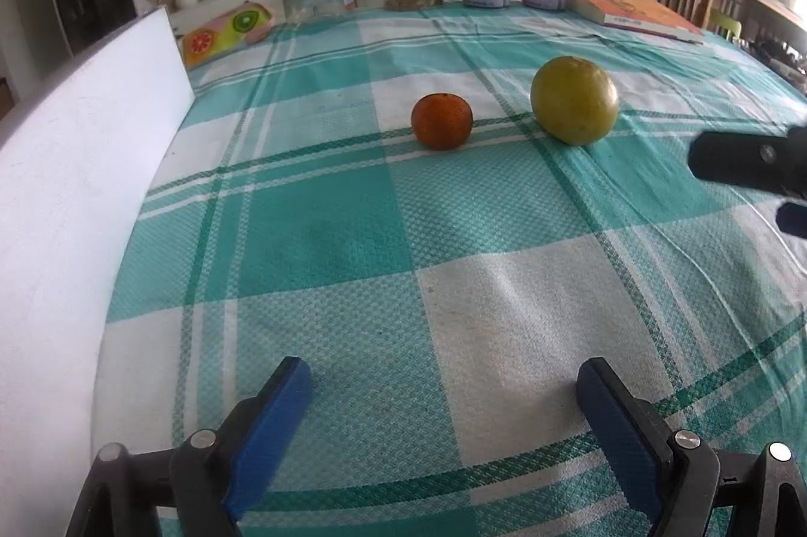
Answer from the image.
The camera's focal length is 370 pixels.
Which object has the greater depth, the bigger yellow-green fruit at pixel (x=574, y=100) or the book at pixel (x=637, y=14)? The book
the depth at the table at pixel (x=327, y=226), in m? 0.154 m
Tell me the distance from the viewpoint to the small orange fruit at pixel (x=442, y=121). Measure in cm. 17.2 cm
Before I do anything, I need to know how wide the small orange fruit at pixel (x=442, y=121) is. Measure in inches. 1.2 in
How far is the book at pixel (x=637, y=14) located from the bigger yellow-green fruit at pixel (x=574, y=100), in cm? 38.8 cm
